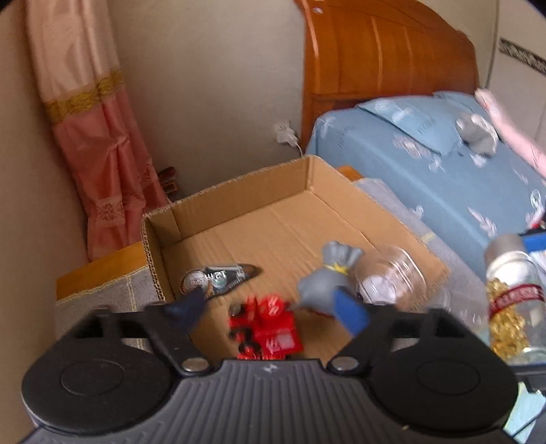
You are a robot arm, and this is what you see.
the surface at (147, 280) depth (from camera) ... 0.293 m.
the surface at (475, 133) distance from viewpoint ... 0.720 m.
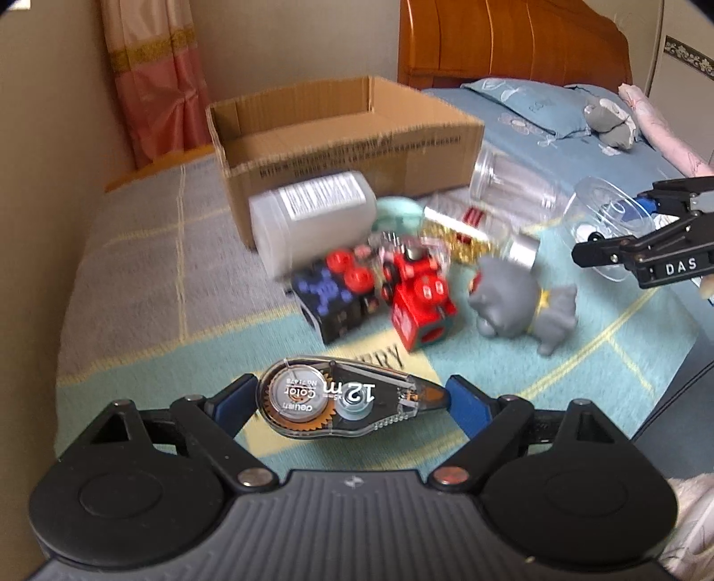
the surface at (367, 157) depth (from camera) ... 0.254 m.
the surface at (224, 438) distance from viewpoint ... 0.075 m.
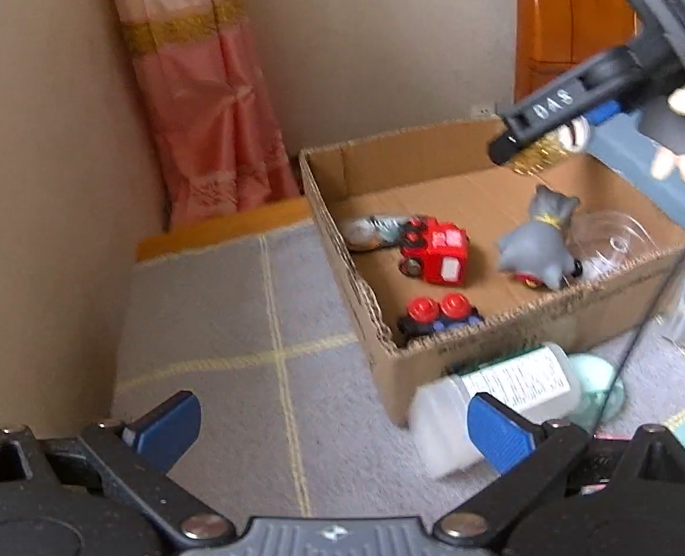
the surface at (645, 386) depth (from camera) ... 0.255 m.
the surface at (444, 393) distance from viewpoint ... 0.204 m.
